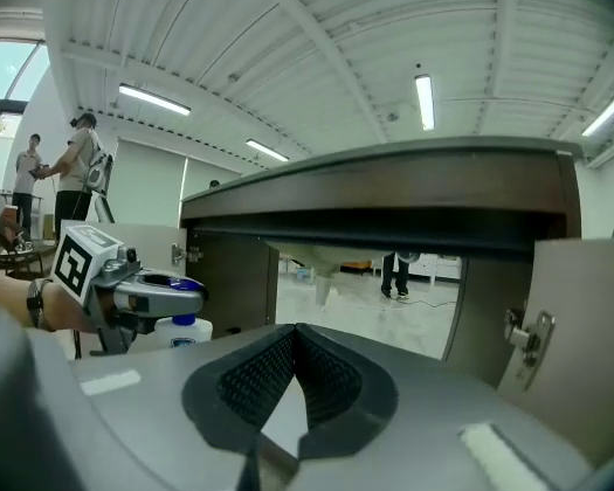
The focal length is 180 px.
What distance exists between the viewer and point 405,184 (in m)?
0.15

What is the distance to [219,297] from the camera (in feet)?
2.00

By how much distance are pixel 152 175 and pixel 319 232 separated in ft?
16.34

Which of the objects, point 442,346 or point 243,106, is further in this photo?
point 243,106

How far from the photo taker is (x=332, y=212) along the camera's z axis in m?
0.20

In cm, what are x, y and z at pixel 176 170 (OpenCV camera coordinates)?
(-333.2, -191.5, 360.9)

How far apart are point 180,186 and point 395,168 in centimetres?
513.0

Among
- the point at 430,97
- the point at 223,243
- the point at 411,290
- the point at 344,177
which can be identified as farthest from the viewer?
the point at 411,290

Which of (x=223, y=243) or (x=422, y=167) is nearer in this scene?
(x=422, y=167)

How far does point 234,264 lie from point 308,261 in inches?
14.88

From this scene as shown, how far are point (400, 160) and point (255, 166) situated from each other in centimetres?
603.7

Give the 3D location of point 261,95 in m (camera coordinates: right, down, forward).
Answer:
(-0.719, -2.456, 2.274)

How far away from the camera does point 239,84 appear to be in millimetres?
1999

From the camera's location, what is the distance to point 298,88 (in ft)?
7.03

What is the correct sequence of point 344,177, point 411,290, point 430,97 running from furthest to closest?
point 411,290 → point 430,97 → point 344,177

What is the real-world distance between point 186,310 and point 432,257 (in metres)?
3.67

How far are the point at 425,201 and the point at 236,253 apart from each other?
65.8 centimetres

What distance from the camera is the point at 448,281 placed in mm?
3101

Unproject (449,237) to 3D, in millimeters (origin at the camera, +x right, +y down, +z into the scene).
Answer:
(132, -6, 140)

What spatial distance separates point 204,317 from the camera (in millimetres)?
555

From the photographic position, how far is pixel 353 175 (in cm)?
17.4

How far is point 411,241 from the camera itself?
0.16 m
